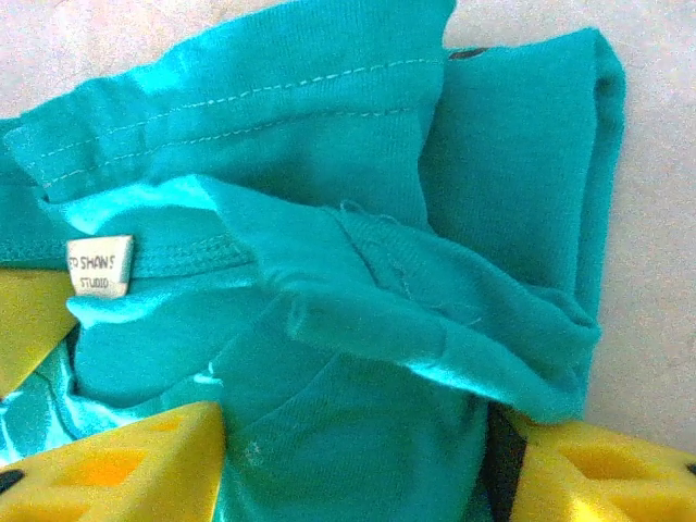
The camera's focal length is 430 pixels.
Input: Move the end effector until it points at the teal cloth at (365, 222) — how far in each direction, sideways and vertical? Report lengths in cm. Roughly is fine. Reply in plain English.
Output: Aligning the claw with the teal cloth in the gripper's frame takes 0 cm to the right and 4 cm up.
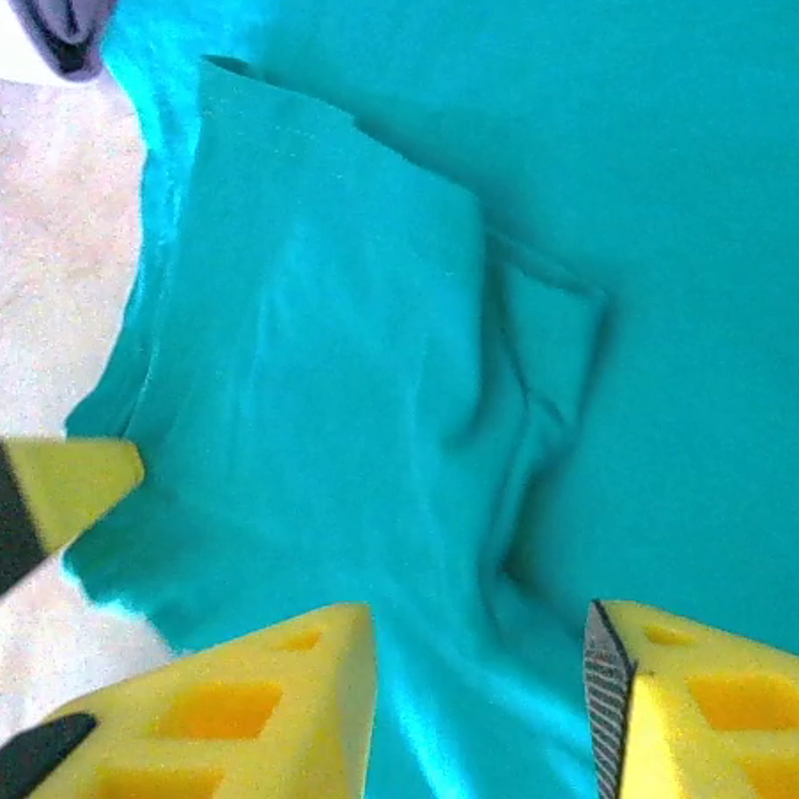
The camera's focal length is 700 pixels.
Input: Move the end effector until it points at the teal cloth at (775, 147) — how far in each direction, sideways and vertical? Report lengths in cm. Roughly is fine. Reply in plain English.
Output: Aligning the claw with the teal cloth at (775, 147) in the gripper's frame takes 5 cm to the right and 5 cm up.
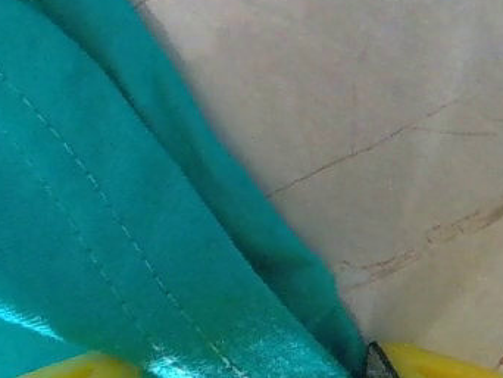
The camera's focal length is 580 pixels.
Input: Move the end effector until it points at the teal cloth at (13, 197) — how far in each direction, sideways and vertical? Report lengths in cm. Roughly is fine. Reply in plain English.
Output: Aligning the claw with the teal cloth in the gripper's frame takes 4 cm to the left and 3 cm up.
